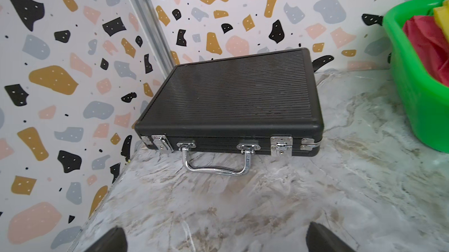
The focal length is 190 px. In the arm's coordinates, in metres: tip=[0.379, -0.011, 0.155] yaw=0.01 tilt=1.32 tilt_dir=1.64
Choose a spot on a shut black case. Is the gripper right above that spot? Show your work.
Shut black case: pixel (237, 94)
Where the gripper would land: below the picture
Error right in the picture ≈ 0.017 m
Error up in the picture ≈ 0.231 m
Picture right, in the arm's axes = (cos(yaw), sin(yaw)) = (cos(0.01), sin(0.01)) = (1.000, 0.010)
Picture up, in the arm's axes = (-sin(yaw), cos(yaw)) = (-0.010, 1.000)
Move = error right * picture right + error up * picture up = 0.017 * (1.000, 0.010) + 0.231 * (-0.010, 1.000) = (0.015, 0.231) m
Goal = tip + move = (0.379, -0.011) + (0.015, 0.231) = (0.394, 0.220) m
Distance to move = sqrt(0.015^2 + 0.231^2) = 0.231 m
Lined up (within 0.02 m)? 0.231 >= 0.02, so no
